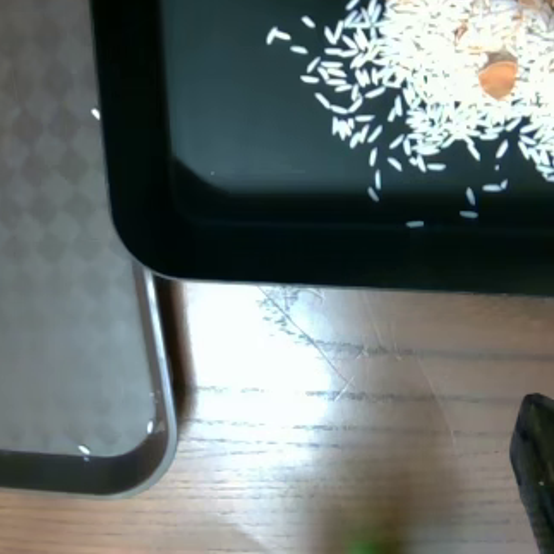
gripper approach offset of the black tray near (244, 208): 139 mm.
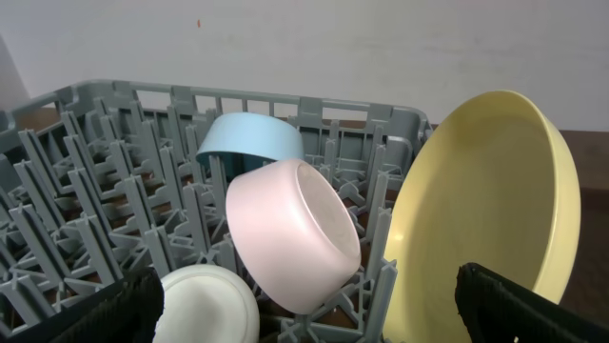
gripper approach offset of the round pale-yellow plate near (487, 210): 101 mm.
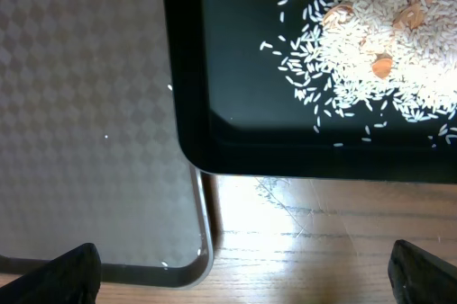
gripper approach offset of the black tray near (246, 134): 142 mm.
